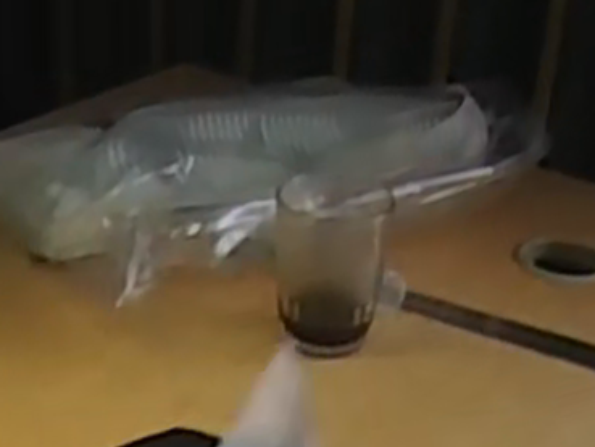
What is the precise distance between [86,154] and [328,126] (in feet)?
0.610

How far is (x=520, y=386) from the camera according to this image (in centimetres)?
73.9

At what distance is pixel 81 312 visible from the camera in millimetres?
775

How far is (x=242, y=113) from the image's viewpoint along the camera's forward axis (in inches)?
35.21

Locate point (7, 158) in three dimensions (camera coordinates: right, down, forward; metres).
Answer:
(-0.203, -0.045, 0.884)

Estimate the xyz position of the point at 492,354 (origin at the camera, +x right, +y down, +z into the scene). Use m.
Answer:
(0.121, 0.081, 0.772)

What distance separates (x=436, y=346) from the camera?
77.3 centimetres

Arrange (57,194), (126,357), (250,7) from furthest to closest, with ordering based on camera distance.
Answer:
(250,7)
(57,194)
(126,357)

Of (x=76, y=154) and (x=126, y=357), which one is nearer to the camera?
(x=126, y=357)

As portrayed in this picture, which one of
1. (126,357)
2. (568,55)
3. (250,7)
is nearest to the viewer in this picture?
(126,357)

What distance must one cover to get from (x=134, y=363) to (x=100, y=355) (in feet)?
0.068

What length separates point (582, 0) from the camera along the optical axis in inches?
48.03

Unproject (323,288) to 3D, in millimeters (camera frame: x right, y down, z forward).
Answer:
(15, 38, 734)

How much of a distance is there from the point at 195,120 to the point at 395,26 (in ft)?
1.670

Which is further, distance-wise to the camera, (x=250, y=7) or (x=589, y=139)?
(x=250, y=7)

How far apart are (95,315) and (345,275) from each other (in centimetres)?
16.0

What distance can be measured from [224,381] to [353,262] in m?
0.101

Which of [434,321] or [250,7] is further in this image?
[250,7]

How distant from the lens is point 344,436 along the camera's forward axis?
679 millimetres

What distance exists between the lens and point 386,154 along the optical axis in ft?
2.936

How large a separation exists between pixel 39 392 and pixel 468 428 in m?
0.238

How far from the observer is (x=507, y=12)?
126.8cm

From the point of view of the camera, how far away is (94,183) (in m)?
0.786
